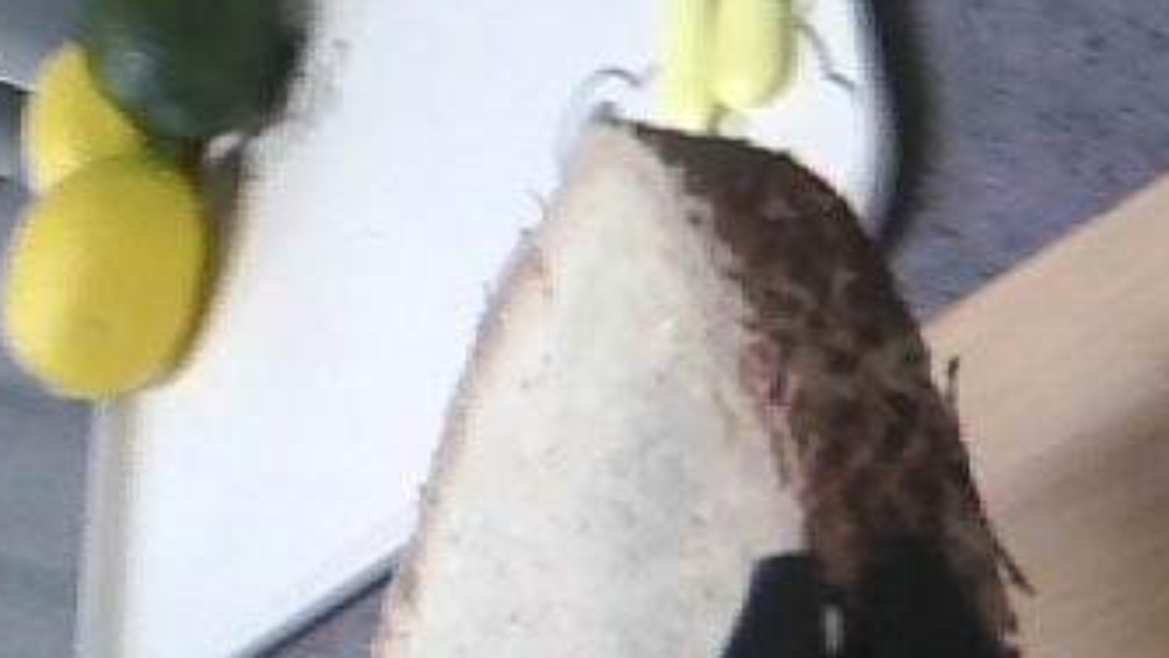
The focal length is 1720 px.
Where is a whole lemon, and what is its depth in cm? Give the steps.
Location: (103, 267)
Edges: (101, 162), (101, 397)
Apparent size = 397 - 162 = 235 px
Real size: about 8.1 cm
Depth = focal length * real size / apparent size = 1720 * 8.1 / 235 = 59.3 cm
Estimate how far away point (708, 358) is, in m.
0.144
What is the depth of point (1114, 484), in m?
0.300
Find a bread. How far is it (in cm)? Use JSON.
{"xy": [694, 397], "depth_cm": 14.7}
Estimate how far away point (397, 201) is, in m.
0.542
